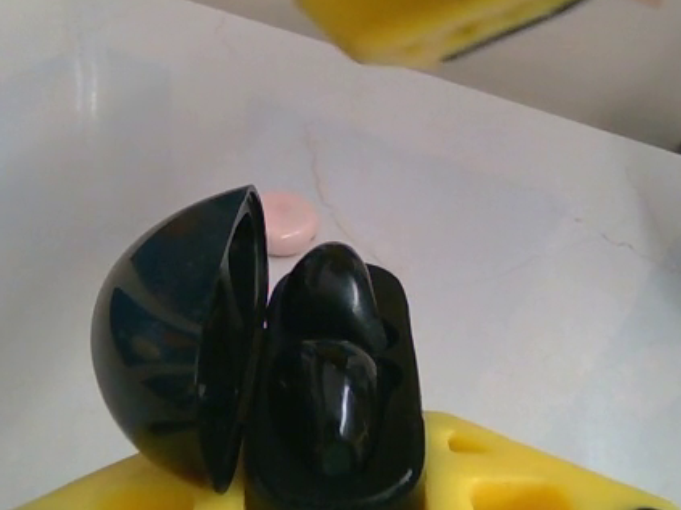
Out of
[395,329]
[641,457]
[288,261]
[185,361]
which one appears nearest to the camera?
[185,361]

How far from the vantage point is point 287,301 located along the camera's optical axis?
0.084 metres

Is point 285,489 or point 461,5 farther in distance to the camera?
point 461,5

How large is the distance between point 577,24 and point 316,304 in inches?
25.38

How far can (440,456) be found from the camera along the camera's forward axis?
0.241 feet

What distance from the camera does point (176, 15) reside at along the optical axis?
2.126 feet

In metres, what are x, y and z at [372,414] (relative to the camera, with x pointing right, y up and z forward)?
(0.003, -0.017, 0.067)

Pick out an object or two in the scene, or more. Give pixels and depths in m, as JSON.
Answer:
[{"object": "glossy black earbud", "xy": [337, 377], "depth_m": 0.066}, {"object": "black charging case", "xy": [329, 473], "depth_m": 0.065}]

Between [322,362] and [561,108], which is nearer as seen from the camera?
[322,362]

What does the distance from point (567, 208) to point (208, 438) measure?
1.558 ft

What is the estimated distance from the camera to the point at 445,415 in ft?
0.275

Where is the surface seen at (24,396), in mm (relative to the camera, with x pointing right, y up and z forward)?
(-142, -64, 287)

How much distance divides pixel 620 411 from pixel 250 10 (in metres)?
0.593

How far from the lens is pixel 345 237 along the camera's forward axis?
416 millimetres

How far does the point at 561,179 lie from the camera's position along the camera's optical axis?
1.726ft

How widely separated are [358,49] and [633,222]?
0.461m

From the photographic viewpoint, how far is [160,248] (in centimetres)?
7.2

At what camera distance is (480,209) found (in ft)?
1.541
